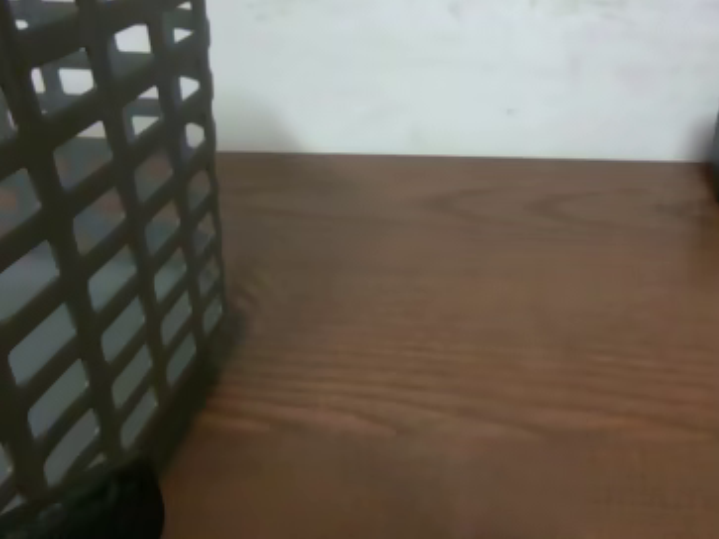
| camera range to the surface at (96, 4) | 20.4 centimetres |
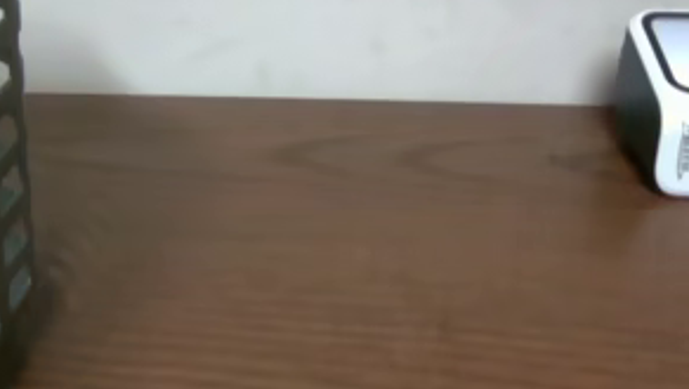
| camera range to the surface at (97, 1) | 58.4 centimetres |
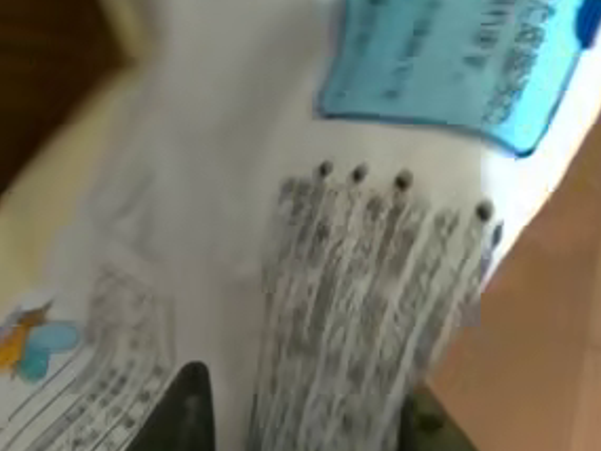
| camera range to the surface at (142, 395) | 14.0 centimetres |
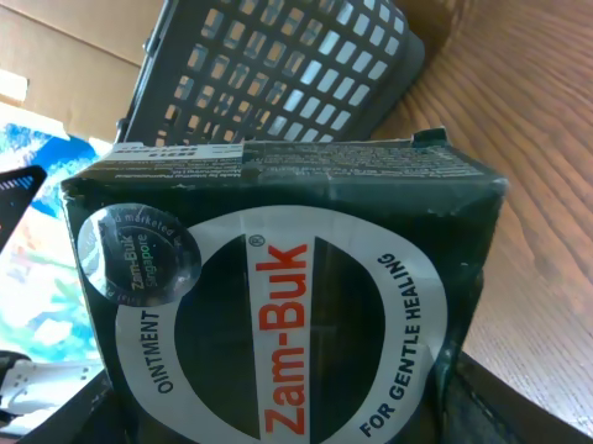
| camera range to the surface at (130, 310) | 6.8 centimetres |
